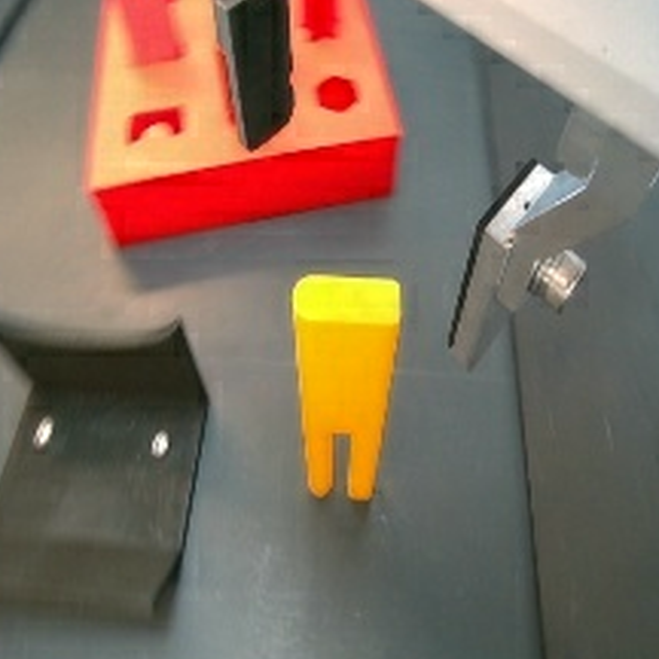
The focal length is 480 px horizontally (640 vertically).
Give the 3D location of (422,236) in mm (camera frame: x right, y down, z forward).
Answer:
(75, -56, 379)

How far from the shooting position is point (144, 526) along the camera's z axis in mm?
283

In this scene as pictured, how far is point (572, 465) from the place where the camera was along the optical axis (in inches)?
10.77

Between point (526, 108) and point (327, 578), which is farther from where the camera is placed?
point (526, 108)

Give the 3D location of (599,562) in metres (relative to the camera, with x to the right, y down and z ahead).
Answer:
(0.141, 0.091, 0.247)

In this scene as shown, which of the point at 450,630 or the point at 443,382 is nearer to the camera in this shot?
the point at 450,630

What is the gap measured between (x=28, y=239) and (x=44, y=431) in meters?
0.143

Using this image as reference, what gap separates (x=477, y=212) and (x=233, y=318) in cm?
20.7

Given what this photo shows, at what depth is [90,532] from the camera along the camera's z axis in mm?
282

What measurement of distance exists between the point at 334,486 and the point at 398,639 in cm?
7.3

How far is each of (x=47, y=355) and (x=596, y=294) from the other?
0.338 meters

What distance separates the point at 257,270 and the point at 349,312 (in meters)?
0.208

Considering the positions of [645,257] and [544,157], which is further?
[544,157]

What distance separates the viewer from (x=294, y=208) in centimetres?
38.6

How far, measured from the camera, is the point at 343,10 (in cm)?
42.1

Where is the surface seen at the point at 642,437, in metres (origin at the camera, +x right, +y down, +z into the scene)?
(0.165, 0.043, 0.248)

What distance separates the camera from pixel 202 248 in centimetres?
37.5

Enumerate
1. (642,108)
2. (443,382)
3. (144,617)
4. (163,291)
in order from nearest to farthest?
(642,108) < (144,617) < (443,382) < (163,291)

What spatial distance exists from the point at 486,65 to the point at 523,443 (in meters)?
0.290

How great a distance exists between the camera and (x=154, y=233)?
0.374 metres

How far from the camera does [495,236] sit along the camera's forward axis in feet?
0.340

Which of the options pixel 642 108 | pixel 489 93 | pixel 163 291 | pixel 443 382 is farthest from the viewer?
pixel 489 93

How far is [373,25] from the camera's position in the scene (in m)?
0.495
